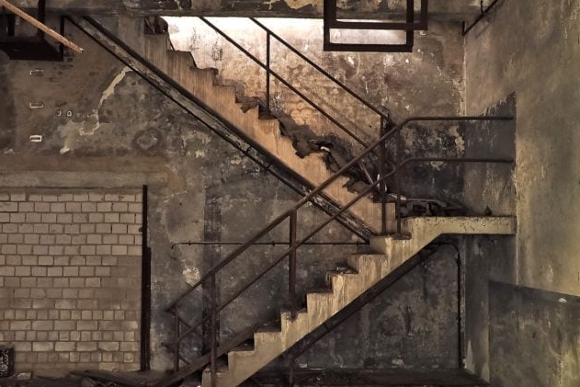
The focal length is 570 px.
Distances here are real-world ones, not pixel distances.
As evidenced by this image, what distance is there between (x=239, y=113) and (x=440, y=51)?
317cm

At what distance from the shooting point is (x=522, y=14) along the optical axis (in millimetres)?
6158

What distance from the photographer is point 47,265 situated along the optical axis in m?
7.65

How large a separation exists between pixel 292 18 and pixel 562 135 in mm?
3824

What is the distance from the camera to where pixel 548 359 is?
18.0 ft

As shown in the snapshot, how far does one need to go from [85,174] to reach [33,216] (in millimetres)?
921

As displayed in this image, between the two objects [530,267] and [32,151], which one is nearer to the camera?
[530,267]

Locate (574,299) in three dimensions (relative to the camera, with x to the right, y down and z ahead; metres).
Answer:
(2.53, 0.94, 4.99)

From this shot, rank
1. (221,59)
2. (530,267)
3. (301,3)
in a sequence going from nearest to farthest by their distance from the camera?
(530,267) → (301,3) → (221,59)

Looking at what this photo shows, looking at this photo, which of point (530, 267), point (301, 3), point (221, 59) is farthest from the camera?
point (221, 59)

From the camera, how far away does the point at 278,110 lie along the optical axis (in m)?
8.10

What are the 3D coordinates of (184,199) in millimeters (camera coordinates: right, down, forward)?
(-1466, 93, 7846)

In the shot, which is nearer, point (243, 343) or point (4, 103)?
point (243, 343)

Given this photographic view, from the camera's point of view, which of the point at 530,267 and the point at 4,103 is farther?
the point at 4,103

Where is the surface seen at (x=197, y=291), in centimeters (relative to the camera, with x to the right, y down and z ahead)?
(-129, 137, 780)

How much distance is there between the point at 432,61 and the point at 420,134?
107 centimetres

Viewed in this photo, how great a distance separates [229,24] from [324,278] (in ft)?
12.6

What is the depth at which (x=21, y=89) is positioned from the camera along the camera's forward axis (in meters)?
7.87

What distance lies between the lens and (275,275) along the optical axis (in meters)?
7.90

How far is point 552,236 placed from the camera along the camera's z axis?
5.36 meters

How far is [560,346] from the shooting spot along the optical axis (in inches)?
207

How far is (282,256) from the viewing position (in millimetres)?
5668

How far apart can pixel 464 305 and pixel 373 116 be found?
298 centimetres
